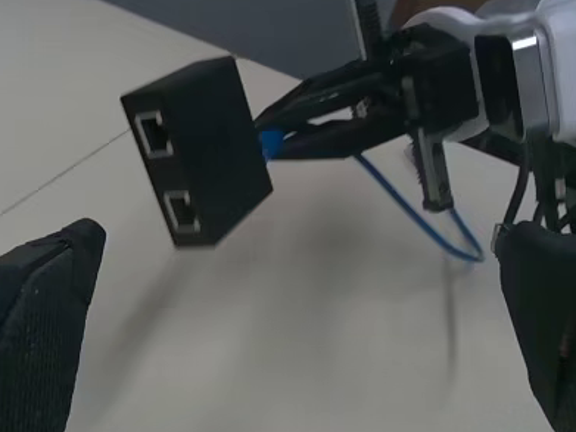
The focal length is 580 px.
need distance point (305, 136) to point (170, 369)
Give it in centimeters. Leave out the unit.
13.5

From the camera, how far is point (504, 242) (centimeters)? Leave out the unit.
10.5

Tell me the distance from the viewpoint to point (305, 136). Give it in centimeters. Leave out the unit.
26.8

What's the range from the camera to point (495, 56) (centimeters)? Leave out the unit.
25.7

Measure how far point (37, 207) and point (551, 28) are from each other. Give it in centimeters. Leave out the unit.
30.6

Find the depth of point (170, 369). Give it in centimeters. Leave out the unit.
29.3

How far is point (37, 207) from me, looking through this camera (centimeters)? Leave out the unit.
36.3

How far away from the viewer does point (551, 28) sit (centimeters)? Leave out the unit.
25.3

